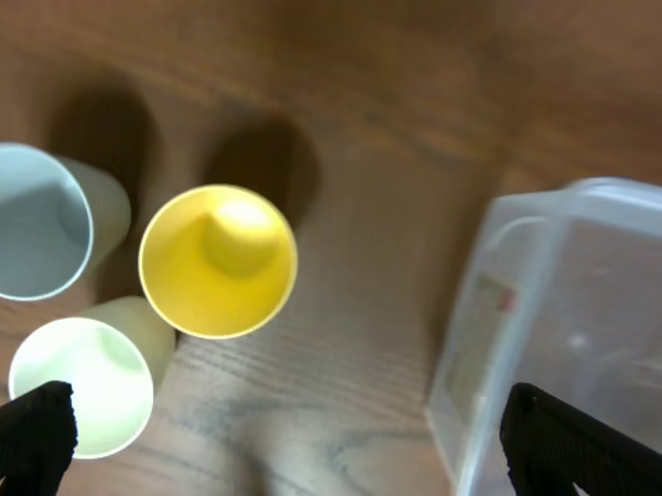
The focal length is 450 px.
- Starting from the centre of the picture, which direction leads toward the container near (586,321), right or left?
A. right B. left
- A
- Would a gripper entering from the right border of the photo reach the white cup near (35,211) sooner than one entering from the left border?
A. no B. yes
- A
